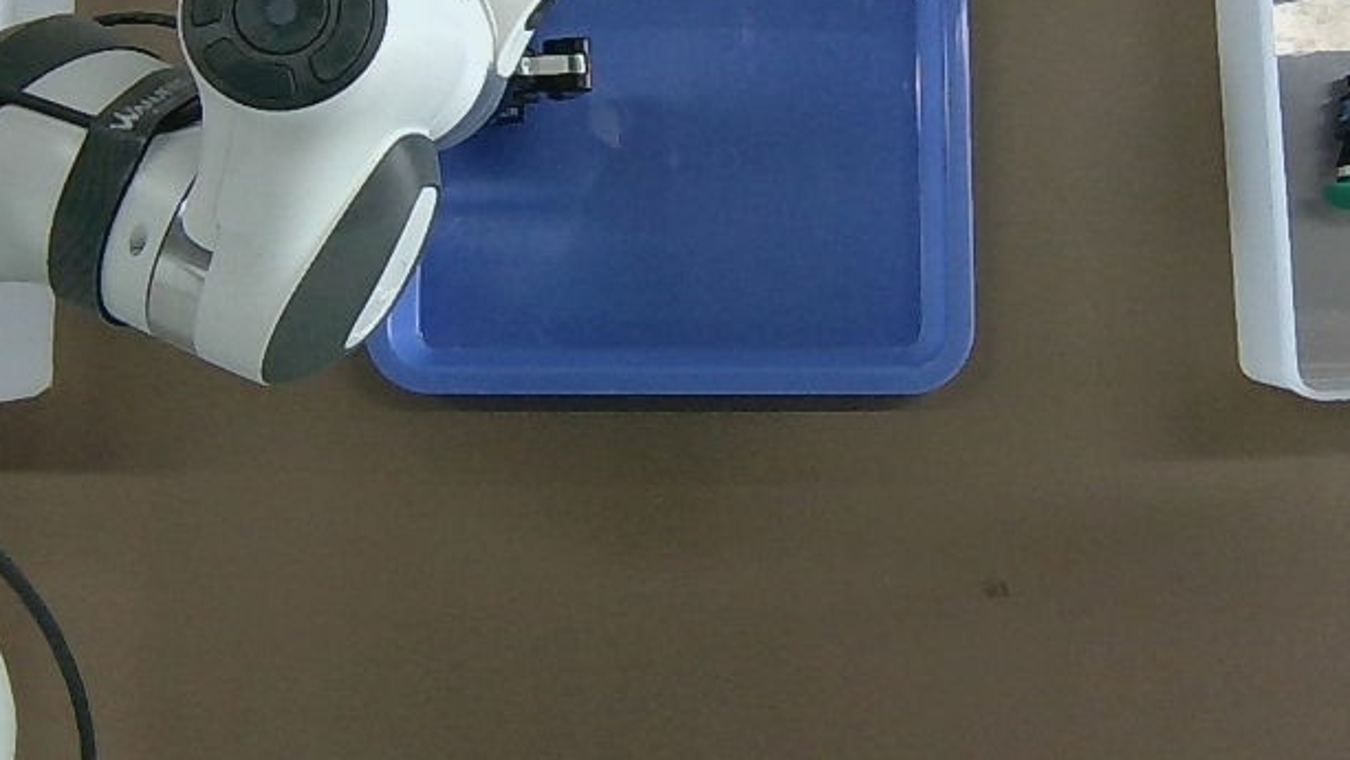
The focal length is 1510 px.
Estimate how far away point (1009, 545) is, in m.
0.854
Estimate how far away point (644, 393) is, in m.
0.851
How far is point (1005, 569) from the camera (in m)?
0.853
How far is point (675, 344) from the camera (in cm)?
86.2
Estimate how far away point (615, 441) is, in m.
0.858
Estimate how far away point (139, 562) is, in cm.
84.5
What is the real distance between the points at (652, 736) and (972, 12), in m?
0.449
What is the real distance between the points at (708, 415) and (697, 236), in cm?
10.2
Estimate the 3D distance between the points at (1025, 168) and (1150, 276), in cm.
9.6
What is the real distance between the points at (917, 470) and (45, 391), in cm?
49.3
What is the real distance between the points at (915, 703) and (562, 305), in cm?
29.9
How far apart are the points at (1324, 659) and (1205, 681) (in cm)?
6.9
